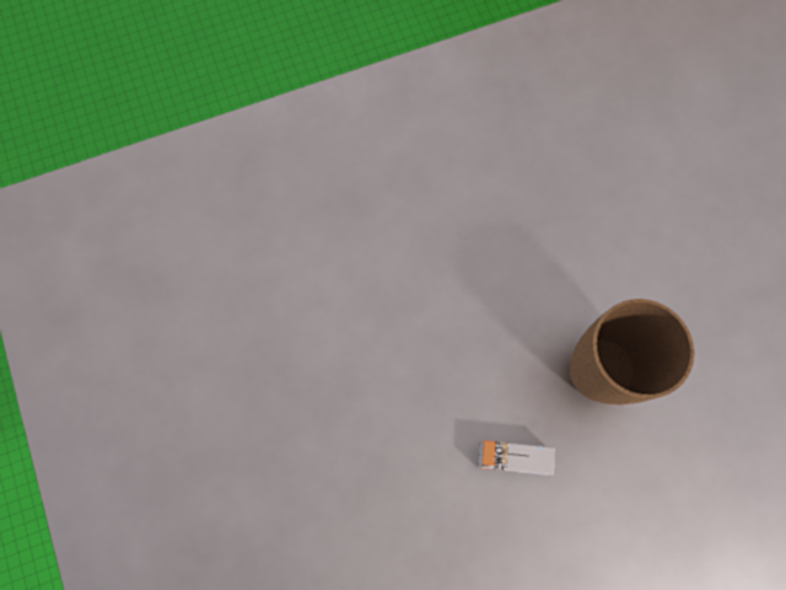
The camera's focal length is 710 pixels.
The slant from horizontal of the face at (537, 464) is 0°.
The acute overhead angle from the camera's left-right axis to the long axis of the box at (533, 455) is 6°.
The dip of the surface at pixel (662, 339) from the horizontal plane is 87°.
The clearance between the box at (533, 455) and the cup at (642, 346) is 4.7 cm.
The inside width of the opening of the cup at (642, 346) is 6.3 cm.
